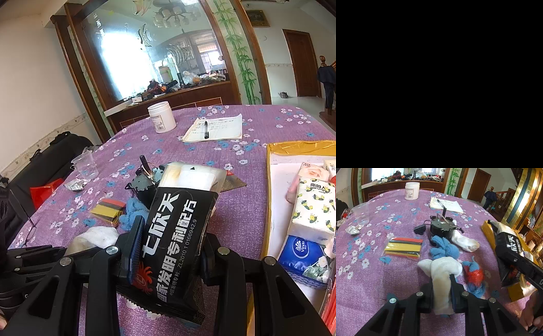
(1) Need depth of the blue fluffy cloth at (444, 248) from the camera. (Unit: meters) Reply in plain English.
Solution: The blue fluffy cloth at (444, 248) sits 0.167 m from the camera.
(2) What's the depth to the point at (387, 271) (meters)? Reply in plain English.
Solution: In camera coordinates, the point at (387, 271) has a depth of 0.149 m.
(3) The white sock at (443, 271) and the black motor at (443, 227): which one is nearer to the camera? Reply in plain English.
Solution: Of the two, the white sock at (443, 271) and the black motor at (443, 227), the one nearest the camera is the white sock.
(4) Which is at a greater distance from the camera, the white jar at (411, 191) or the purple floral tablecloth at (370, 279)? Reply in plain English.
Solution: From the camera's viewpoint, the farther of the white jar at (411, 191) and the purple floral tablecloth at (370, 279) is the white jar.
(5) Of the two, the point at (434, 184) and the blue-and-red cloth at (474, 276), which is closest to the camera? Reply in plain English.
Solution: The nearer to the camera, of the point at (434, 184) and the blue-and-red cloth at (474, 276), is the blue-and-red cloth at (474, 276).
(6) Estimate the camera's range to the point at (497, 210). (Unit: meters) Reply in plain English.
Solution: Along the camera's viewing axis, the point at (497, 210) is 2.612 m out.
